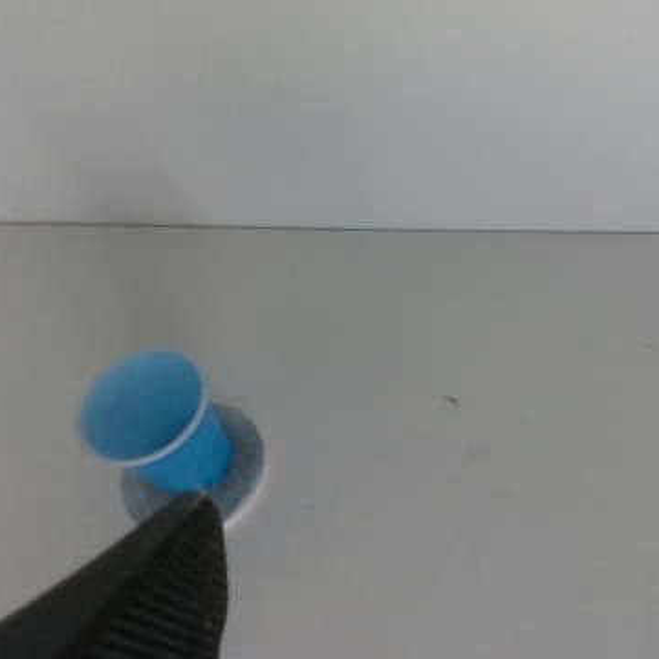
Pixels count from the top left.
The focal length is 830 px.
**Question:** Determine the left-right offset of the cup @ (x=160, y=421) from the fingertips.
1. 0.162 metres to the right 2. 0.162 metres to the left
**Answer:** 2

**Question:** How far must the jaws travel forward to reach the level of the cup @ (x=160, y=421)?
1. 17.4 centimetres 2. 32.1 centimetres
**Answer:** 2

